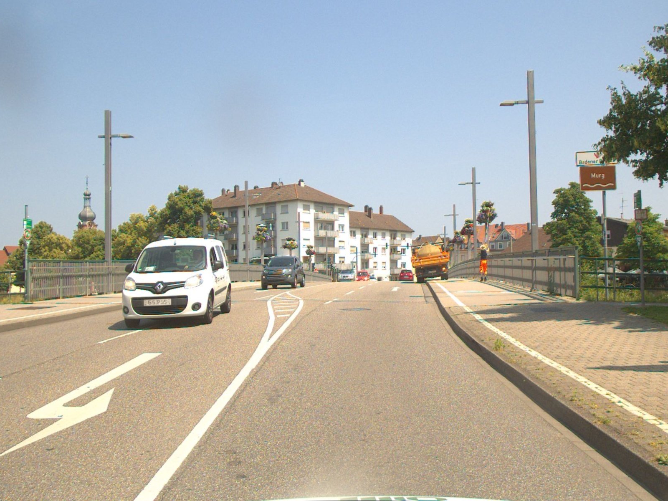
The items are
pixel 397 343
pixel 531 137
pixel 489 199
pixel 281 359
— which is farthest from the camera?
pixel 489 199

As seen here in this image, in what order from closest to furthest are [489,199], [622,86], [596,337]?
[596,337] < [622,86] < [489,199]

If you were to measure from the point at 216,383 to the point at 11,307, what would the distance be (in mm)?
14596

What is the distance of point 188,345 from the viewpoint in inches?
418

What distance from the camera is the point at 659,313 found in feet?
39.7

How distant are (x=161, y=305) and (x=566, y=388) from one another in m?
9.45

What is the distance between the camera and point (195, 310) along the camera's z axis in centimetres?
1397

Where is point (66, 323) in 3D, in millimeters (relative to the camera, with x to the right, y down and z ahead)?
(-6204, 1617, 15901)

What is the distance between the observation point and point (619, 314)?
39.9 ft

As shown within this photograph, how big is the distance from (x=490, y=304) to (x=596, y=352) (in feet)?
24.8

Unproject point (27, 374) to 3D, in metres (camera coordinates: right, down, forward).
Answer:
(-3.73, 1.44, 8.37)

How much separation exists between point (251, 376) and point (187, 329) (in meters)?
5.40

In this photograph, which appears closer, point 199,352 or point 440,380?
point 440,380

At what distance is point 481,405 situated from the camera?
6.64 metres

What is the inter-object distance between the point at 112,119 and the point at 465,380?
23.2 m

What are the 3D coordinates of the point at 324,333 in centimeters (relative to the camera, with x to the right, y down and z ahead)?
(-18, 141, 1205)

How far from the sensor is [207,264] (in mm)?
15922

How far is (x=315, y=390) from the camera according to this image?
7.25m

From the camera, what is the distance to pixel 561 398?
6383 millimetres

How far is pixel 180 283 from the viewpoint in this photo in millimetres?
14017

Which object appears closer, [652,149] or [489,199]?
[652,149]

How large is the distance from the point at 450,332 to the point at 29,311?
11.7m

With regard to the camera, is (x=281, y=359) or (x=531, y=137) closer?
(x=281, y=359)
